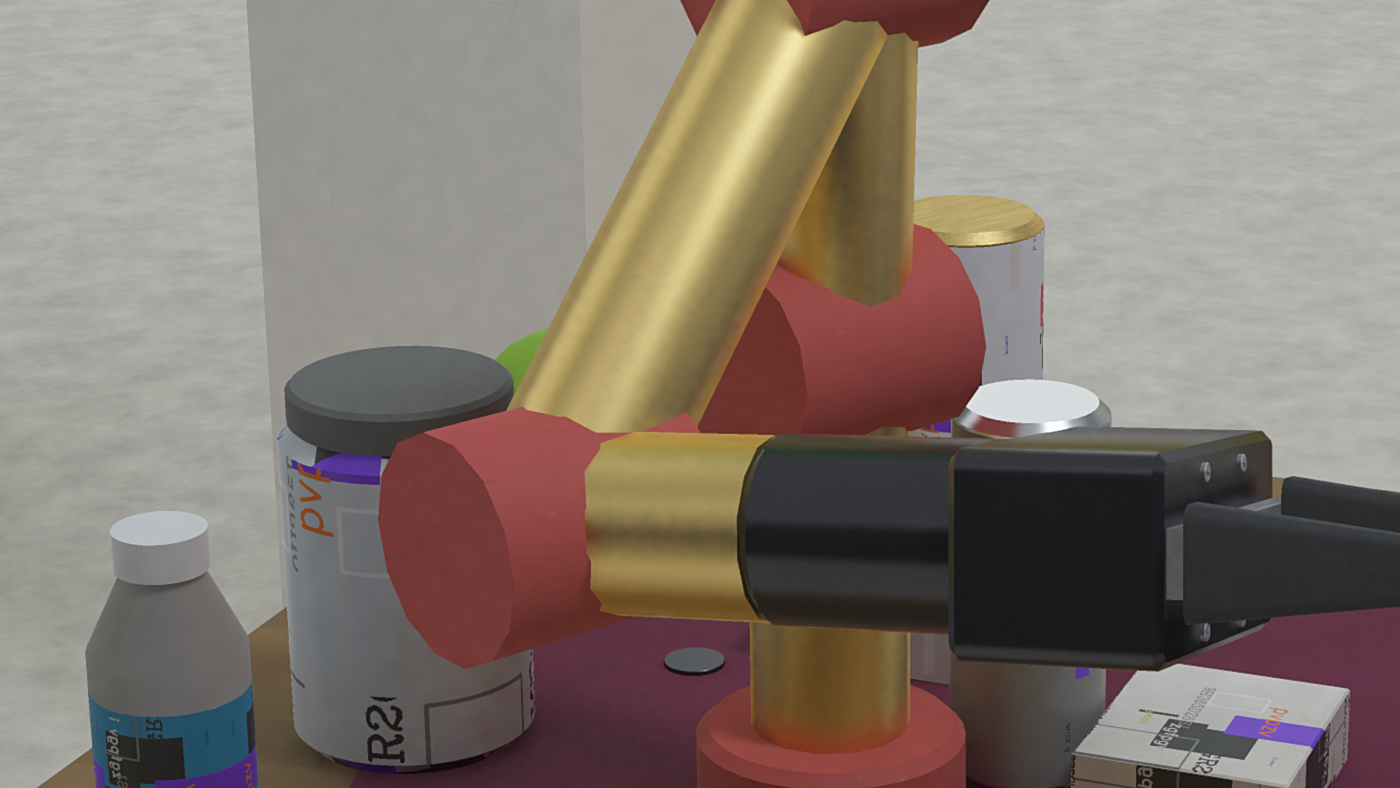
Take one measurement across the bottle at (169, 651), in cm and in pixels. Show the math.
Actual size ≈ 5.0 cm
Edge pixels: (85, 657), (249, 646)
Size in the image = √((249 − 85)² + (657 − 646)²) = 164 px
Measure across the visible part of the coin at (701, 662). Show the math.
Actual size ≈ 2.2 cm
Edge pixels: (664, 662), (724, 662)
Size in the image = 724 − 664 = 60 px
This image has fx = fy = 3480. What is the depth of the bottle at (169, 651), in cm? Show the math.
Depth = focal length × actual size ÷ size in the image = 3480 × 5.0 ÷ 164 = 106.1 cm
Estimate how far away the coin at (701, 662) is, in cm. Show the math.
Depth = focal length × actual size ÷ size in the image = 3480 × 2.2 ÷ 60 = 127.6 cm
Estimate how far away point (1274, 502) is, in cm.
94.7
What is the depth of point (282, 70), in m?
2.440
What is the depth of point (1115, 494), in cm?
87.4
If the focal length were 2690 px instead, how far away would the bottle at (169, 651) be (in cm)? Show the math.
Depth = focal length × actual size ÷ size in the image = 2690 × 5.0 ÷ 164 = 82.0 cm
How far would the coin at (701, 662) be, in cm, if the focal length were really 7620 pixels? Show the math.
Depth = focal length × actual size ÷ size in the image = 7620 × 2.2 ÷ 60 = 279.4 cm
